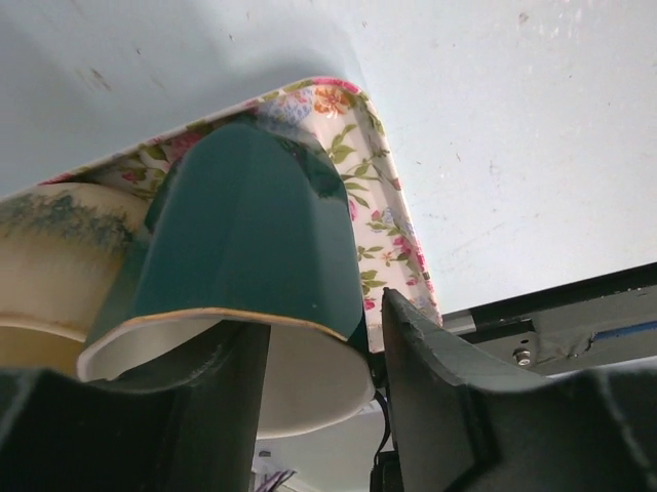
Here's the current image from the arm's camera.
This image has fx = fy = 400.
How far in the gripper's pointing direction does the floral tray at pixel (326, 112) lie beyond the fingertips? Reply in plain English.
About 7.5 centimetres.
